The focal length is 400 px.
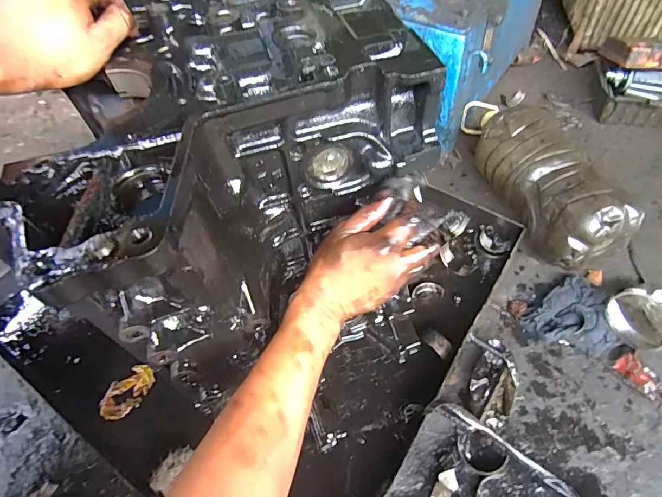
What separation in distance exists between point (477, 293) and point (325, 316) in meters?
0.44

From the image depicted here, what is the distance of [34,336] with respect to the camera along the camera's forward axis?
773 mm

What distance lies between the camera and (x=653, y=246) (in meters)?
0.74

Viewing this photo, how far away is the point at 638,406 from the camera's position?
57.6 centimetres

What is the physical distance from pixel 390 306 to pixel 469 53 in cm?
49.4

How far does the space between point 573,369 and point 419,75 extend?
559 millimetres

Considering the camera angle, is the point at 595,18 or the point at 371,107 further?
the point at 595,18

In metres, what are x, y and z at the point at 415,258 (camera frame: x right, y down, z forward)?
(0.081, 0.010, 0.374)

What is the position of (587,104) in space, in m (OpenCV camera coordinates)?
(0.674, -0.377, 0.995)

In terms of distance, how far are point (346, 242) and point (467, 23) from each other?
0.56 metres

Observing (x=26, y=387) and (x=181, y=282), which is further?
(x=26, y=387)

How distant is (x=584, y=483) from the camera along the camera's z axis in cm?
52.8

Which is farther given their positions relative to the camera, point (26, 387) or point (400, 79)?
point (26, 387)

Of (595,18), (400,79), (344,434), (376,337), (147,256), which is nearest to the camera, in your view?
(147,256)

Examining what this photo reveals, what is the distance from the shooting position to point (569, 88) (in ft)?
3.57

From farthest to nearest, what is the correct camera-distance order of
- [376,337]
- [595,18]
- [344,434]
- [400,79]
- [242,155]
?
[595,18], [376,337], [344,434], [242,155], [400,79]

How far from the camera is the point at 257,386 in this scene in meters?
0.33

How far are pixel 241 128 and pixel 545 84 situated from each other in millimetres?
1100

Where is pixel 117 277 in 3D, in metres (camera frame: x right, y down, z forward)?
(-0.112, 0.015, 0.225)

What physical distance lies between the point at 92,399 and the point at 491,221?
2.489 ft

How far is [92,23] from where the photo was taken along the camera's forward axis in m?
0.36

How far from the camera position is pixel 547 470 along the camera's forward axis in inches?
21.32

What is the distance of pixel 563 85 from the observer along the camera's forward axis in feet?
3.58
